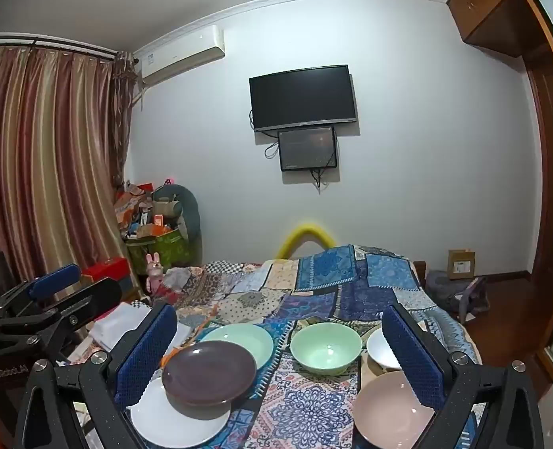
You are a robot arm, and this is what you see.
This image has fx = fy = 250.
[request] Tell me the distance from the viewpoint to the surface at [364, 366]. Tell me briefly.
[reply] Looks like 41 cm.
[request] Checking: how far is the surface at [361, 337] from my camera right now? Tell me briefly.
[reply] Its depth is about 49 cm.
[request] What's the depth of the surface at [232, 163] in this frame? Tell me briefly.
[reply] Maybe 186 cm.
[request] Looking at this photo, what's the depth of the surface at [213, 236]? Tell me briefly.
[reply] Roughly 203 cm from the viewpoint.
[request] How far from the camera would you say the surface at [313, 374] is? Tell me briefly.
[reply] Looks like 41 cm.
